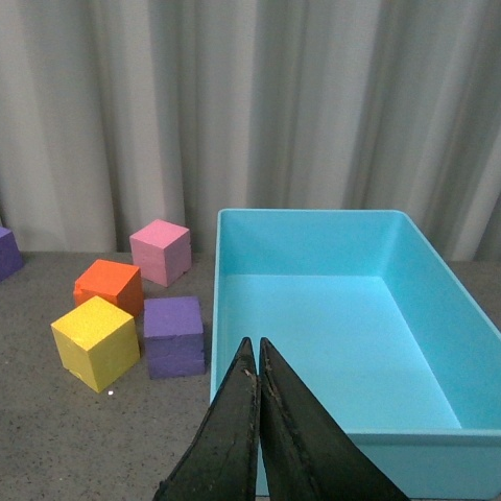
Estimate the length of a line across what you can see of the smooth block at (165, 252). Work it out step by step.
True span: about 8.3 cm
Endpoints: (147, 225), (180, 275)
Span in pixels = sqrt((180 - 147)^2 + (275 - 225)^2) = 60 px
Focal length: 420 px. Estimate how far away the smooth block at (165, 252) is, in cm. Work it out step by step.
Distance from the camera = focal length * true span / span in pixels = 420 * 8.3 / 60 = 58.1 cm
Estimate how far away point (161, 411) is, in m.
0.40
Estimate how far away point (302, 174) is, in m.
0.63
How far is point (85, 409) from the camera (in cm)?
39.9
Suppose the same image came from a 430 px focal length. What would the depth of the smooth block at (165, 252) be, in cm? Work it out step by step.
Distance from the camera = focal length * true span / span in pixels = 430 * 8.3 / 60 = 59.5 cm
